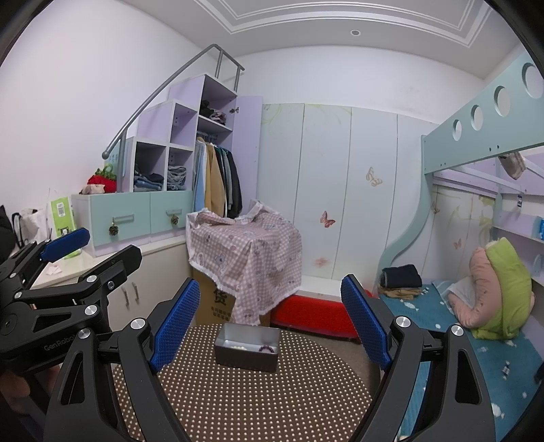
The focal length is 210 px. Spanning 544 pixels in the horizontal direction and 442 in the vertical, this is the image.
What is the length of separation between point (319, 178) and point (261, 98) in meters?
0.90

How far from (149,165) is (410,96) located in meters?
2.13

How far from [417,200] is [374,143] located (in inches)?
22.83

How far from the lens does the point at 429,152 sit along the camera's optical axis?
1.16 metres

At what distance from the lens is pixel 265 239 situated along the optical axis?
3.945 feet

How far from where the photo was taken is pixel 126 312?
81.9cm

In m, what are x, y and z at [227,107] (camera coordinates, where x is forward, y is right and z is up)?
(1.723, -0.372, 1.119)

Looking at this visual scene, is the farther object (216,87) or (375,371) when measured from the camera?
(216,87)

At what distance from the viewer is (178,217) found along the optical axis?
4.195ft

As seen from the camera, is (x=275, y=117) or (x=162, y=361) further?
(x=275, y=117)

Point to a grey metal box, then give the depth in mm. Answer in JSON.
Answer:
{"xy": [247, 357], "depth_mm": 402}

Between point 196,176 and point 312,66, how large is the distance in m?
1.48

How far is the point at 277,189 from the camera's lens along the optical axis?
178.3cm

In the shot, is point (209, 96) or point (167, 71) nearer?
point (167, 71)

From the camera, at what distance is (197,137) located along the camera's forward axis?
4.802 ft

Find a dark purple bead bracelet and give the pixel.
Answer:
(266, 347)

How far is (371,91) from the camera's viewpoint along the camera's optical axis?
1373 mm

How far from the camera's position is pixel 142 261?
0.93m

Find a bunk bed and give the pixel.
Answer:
(481, 149)

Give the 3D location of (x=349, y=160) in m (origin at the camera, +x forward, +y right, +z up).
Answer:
(1.540, 0.656, 0.530)
